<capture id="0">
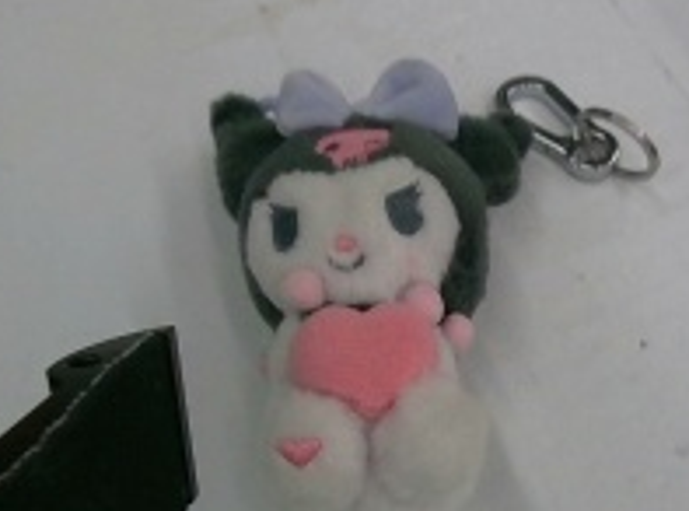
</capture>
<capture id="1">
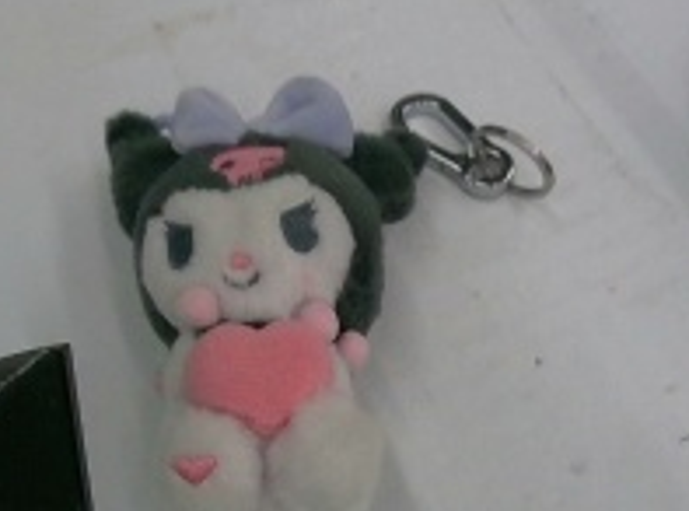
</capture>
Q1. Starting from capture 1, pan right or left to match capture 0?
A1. left

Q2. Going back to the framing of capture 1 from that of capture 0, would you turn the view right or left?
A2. right

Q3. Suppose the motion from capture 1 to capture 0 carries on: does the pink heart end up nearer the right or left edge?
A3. right

